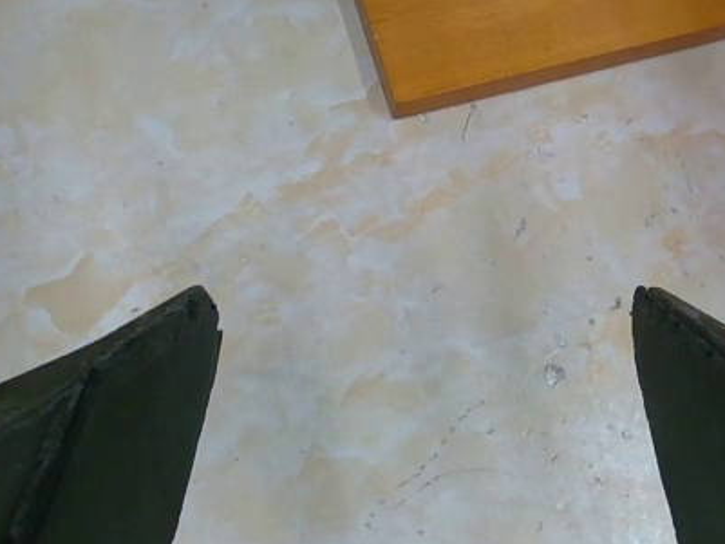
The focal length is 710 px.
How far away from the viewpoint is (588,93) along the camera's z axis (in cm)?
32.5

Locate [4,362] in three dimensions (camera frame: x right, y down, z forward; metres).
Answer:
(-0.143, 0.036, 0.297)

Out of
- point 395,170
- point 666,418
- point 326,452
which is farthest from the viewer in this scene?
point 395,170

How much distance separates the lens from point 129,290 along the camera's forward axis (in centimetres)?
30.3

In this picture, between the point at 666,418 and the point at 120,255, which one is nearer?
the point at 666,418

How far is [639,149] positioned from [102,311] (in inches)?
9.78

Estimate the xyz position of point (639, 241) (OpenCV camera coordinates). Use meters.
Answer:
(0.125, -0.014, 0.311)

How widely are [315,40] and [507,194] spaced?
11.5 centimetres

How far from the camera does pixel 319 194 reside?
31.3 cm

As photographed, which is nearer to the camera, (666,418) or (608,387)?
(666,418)

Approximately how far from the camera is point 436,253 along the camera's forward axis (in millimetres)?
308

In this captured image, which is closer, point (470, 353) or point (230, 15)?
point (470, 353)

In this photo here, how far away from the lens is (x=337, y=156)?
0.316m

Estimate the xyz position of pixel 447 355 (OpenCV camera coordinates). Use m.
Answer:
(0.036, 0.035, 0.300)

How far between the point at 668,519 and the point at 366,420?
131 millimetres

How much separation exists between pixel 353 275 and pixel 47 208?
133mm

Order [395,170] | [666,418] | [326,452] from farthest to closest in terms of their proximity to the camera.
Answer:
1. [395,170]
2. [326,452]
3. [666,418]

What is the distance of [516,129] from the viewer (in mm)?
320

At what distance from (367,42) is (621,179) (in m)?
0.135

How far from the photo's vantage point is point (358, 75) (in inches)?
12.76

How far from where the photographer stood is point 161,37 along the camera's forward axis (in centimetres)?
32.6

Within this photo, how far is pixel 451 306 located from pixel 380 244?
0.133ft

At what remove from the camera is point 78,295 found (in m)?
0.302
